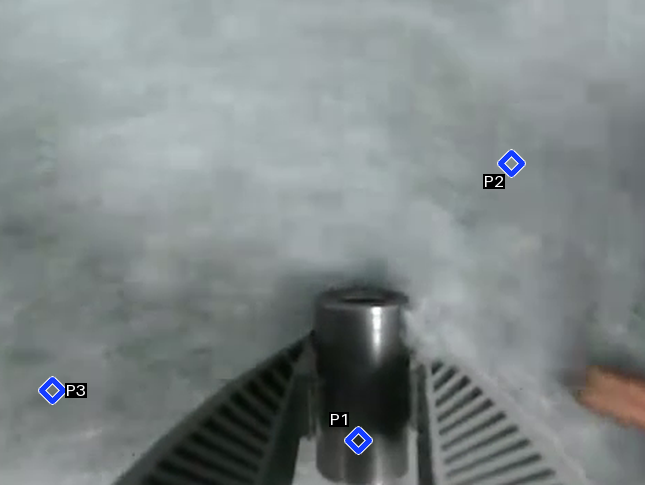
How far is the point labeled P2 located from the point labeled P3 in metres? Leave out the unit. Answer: 0.11
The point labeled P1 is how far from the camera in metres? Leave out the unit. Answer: 0.11
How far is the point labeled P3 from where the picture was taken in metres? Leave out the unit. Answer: 0.14
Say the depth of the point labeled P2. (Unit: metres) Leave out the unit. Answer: 0.11
